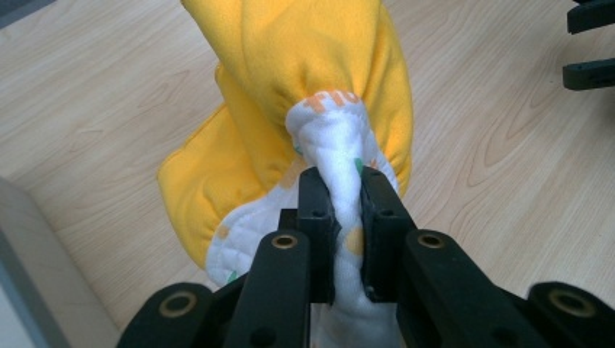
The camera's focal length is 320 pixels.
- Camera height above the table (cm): 25.0
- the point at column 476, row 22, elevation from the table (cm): 0.0
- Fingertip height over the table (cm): 14.4
